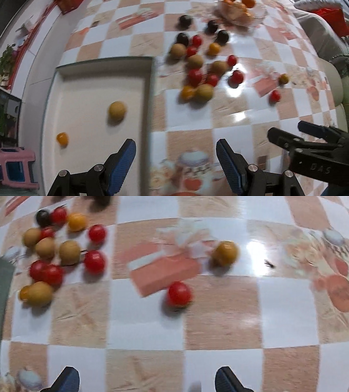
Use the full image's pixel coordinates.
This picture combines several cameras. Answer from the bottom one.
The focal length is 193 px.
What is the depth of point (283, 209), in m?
0.151
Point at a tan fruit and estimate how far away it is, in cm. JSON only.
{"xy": [226, 253], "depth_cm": 14.0}
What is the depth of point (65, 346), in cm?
17.4
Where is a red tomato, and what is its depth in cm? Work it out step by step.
Pixel: (179, 293)
Edge pixels: (179, 282), (179, 307)
Size in pixels = 307 − 282 = 25 px
True size ≈ 1.9 cm
Distance = focal length × true size ÷ size in pixels = 193 × 1.9 ÷ 25 = 14.7 cm
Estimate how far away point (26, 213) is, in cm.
22.7
